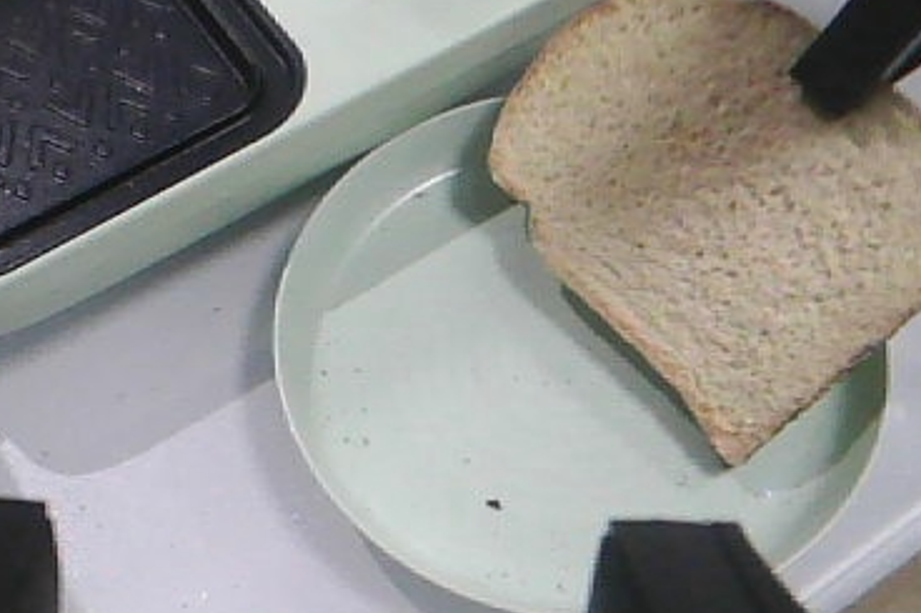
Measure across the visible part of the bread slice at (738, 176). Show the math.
Physical span: about 13.4 cm
Edge pixels: (589, 11), (884, 337)
Span in the image = sqrt((884 - 589)^2 + (337 - 11)^2) = 440 px
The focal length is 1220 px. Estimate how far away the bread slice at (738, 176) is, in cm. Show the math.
Distance = focal length * physical span / span in the image = 1220 * 13.4 / 440 = 37.2 cm
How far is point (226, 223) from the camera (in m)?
0.398
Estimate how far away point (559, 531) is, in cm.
36.0
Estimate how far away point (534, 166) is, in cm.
39.1
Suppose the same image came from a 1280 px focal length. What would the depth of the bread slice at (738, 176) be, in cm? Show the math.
Distance = focal length * physical span / span in the image = 1280 * 13.4 / 440 = 39.0 cm
